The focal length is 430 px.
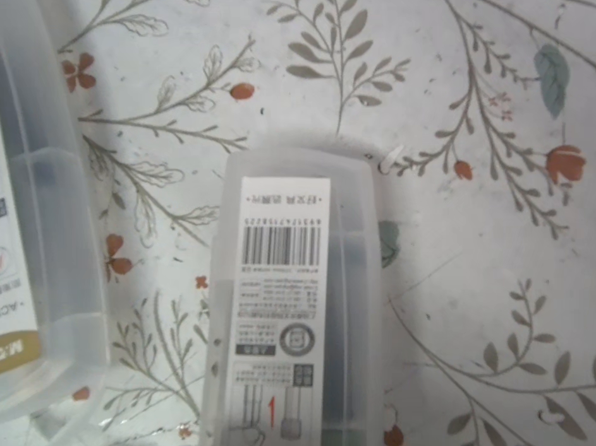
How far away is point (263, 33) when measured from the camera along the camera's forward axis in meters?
0.148

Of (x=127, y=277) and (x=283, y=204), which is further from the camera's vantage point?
(x=127, y=277)

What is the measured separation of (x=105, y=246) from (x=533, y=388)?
13.4cm

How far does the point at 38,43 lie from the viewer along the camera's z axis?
0.479ft

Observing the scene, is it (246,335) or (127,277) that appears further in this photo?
(127,277)

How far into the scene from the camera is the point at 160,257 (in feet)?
0.456

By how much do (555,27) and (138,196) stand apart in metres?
0.144

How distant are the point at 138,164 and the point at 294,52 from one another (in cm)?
6.2

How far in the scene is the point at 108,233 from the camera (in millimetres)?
144

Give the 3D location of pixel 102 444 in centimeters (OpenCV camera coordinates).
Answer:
(-5.5, 6.0, 13.0)

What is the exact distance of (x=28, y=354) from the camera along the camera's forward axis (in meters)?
0.120

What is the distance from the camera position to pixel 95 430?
0.131 m

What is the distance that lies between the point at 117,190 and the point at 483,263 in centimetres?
11.7

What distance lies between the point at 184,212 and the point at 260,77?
4.8 centimetres

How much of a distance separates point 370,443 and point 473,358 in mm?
37

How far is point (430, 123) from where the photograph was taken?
0.130 metres

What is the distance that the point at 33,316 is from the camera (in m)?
0.122

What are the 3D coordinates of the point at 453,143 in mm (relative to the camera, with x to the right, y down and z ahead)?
(49, -23, 127)

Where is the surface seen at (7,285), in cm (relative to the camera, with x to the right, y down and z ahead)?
(-7.6, 1.6, 12.5)

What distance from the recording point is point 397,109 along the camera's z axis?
0.437 feet

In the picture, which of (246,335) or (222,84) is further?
(222,84)
